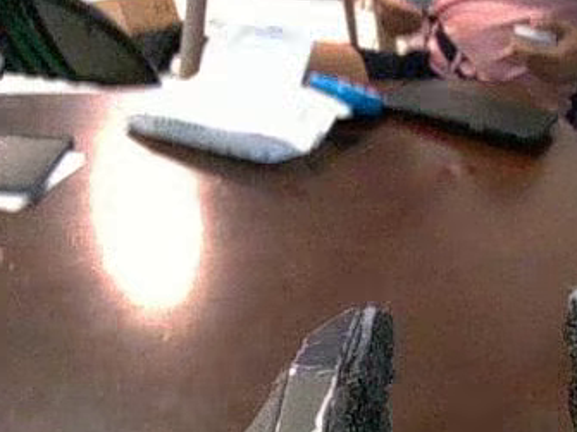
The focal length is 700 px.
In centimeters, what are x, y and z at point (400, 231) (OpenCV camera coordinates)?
(7.7, 1.1, 47.7)

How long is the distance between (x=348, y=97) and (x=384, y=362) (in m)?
0.520

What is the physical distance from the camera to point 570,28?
0.959m

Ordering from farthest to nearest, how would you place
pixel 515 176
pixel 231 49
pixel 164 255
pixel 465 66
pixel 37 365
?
pixel 465 66
pixel 231 49
pixel 515 176
pixel 164 255
pixel 37 365

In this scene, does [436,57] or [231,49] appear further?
[436,57]

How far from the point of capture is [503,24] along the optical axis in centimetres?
101.2

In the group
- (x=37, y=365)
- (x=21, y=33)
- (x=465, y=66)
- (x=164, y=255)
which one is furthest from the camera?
(x=465, y=66)

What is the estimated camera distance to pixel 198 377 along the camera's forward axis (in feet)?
1.180

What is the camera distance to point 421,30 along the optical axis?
1.150 m

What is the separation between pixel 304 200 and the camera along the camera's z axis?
0.512 meters

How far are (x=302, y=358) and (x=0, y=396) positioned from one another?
0.984 ft

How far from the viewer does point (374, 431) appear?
0.094 metres

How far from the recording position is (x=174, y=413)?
340 mm

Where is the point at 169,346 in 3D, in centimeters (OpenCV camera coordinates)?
(-6.2, 6.9, 38.0)

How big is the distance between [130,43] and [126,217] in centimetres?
45.3

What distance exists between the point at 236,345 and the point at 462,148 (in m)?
0.298

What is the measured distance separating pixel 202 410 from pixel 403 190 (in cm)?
25.2

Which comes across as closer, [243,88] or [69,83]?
[243,88]

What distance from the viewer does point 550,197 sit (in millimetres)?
518

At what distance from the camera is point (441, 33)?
1082 mm

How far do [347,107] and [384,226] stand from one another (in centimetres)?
14.8

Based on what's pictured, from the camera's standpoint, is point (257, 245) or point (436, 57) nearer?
point (257, 245)

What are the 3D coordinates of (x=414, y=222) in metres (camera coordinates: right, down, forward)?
(0.088, 0.005, 0.486)
